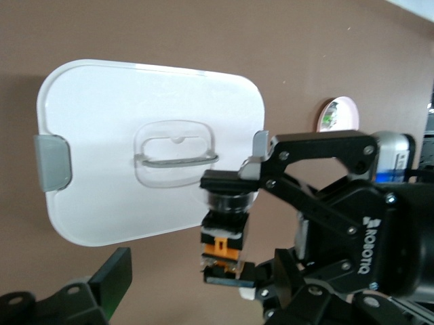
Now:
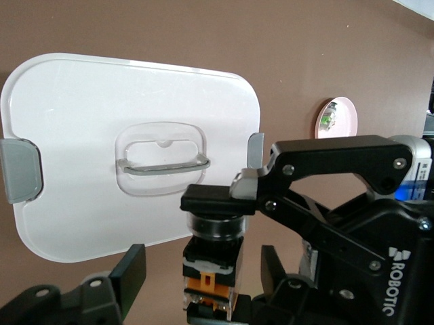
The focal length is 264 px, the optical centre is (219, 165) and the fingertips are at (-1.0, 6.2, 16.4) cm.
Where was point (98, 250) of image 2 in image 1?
[120, 235]
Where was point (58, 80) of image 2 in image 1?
[86, 83]
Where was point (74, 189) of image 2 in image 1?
[98, 180]
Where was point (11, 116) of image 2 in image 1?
[47, 115]
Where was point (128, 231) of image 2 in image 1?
[146, 219]
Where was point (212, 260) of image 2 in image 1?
[224, 228]
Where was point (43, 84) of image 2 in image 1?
[73, 87]
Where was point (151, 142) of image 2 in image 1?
[165, 138]
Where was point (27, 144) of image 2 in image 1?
[59, 139]
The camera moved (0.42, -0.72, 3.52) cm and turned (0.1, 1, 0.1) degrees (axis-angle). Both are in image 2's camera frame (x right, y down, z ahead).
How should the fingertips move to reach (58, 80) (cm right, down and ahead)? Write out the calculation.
Match in image 1: (86, 83)
Lens distortion: small
Without the rotation = (86, 83) rotated by (-0.1, -1, -0.1) degrees = (80, 83)
Parallax in x = 80 - 58 = 22 px
Pixels from centre = 80 - 219 = -139 px
Depth = (focal length · move right - pixels from centre · move ahead) / parallax = (264 · 0.42 - (-139) · 3.52) / 22 = (110.88 - (-489.28)) / 22 = 600.16 / 22 = 27.3 cm
Right of the camera ≈ -16.8 cm
Down from the camera ≈ -8.9 cm
From the fingertips = (right, down, depth) - fingertips = (-16.8, -8.9, 27.3) - (-1.0, 6.2, 16.4) = (-15.8, -15.1, 10.9) cm
Would the fingertips close on that exact spot? no
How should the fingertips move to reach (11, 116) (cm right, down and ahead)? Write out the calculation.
Match in image 1: (47, 115)
Lens distortion: small
Without the rotation = (47, 115) rotated by (-0.1, -1, -0.1) degrees = (40, 115)
Parallax in x = 40 - 11 = 29 px
Pixels from centre = 40 - 219 = -179 px
Depth = (focal length · move right - pixels from centre · move ahead) / parallax = (264 · 0.42 - (-179) · 3.52) / 29 = (110.88 - (-630.08)) / 29 = 740.96 / 29 = 25.6 cm
Right of the camera ≈ -20.4 cm
Down from the camera ≈ -4.8 cm
From the fingertips = (right, down, depth) - fingertips = (-20.4, -4.8, 25.6) - (-1.0, 6.2, 16.4) = (-19.4, -11.0, 9.2) cm
Would the fingertips close on that exact spot? no
